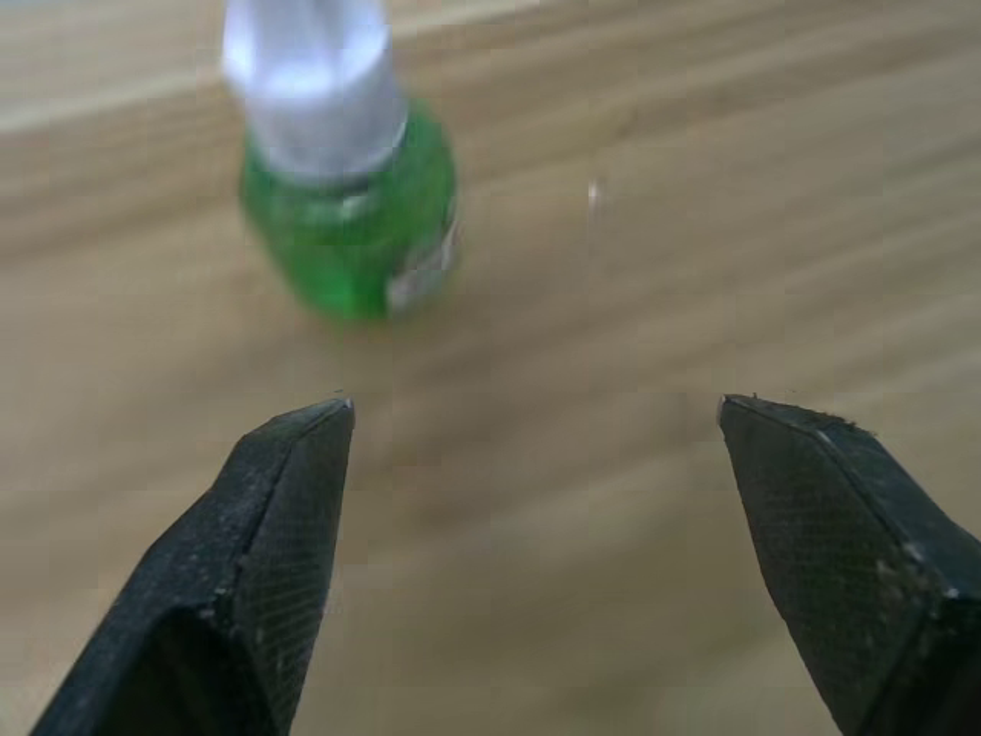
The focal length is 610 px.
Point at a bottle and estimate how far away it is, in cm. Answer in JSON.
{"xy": [348, 177], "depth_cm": 10.6}
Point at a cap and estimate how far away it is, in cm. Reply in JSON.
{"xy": [304, 62], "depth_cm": 9.0}
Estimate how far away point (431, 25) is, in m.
0.193
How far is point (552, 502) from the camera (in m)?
0.121
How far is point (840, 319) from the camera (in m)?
0.145
